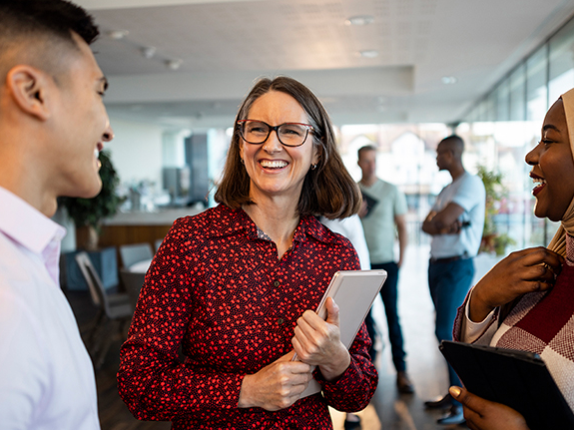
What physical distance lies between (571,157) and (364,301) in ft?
1.85

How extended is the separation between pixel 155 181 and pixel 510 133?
9427mm

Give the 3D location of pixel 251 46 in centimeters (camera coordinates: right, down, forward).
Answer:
(-38, -179, 525)

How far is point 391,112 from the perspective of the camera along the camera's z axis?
11.1m

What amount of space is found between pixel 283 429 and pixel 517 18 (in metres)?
4.30

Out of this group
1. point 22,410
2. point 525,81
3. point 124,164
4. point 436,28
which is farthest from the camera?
point 124,164

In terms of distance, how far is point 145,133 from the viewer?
12823mm

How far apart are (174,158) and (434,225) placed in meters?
11.6

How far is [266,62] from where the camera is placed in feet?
19.5

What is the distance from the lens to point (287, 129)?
1415 millimetres

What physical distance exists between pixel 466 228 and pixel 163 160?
1161 centimetres

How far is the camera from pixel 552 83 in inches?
191

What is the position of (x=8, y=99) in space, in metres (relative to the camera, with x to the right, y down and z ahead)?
(-0.36, -0.15, 0.65)

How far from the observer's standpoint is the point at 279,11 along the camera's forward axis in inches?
164

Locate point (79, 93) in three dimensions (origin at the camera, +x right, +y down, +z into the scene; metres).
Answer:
(-0.30, -0.18, 0.71)

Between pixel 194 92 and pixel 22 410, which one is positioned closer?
pixel 22 410

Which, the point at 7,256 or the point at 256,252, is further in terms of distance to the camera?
the point at 256,252

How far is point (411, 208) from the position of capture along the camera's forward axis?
12371 millimetres

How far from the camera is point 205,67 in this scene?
628 centimetres

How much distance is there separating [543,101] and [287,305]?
191 inches

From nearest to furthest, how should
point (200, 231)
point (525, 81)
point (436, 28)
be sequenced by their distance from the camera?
point (200, 231) → point (436, 28) → point (525, 81)

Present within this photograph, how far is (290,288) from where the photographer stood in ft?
4.30
